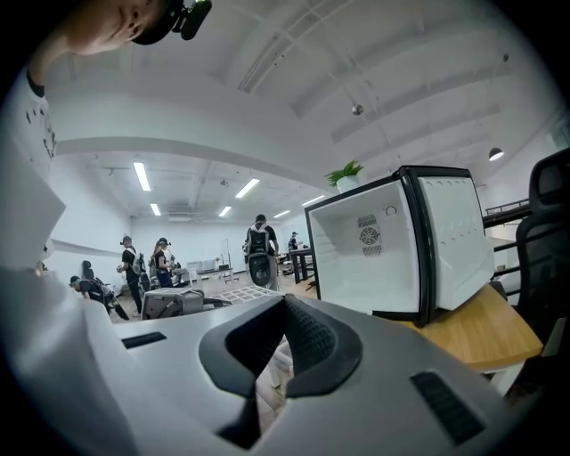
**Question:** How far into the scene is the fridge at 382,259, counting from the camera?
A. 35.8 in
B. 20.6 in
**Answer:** B

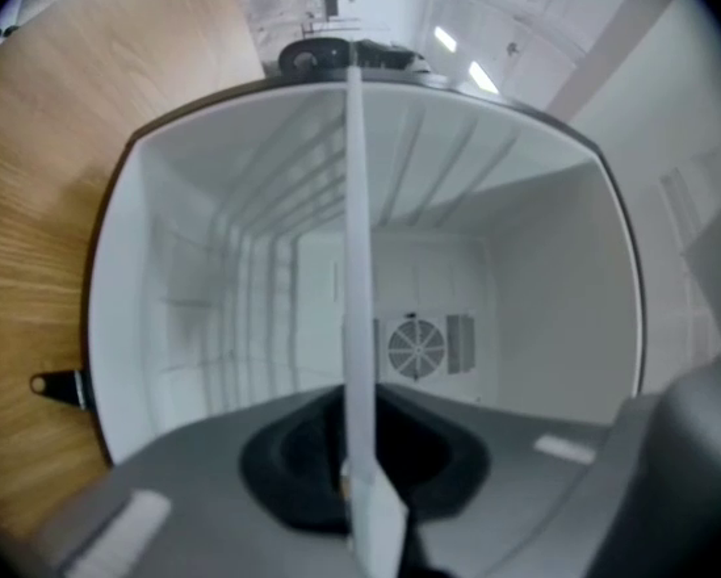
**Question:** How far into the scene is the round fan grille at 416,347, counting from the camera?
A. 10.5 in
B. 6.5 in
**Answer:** A

